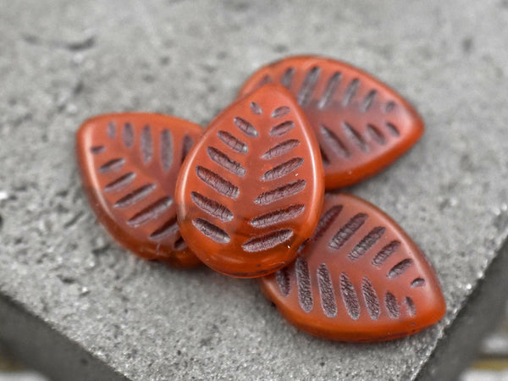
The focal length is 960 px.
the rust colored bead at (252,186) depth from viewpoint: 8.3 cm
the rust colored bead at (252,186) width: 1.2 cm
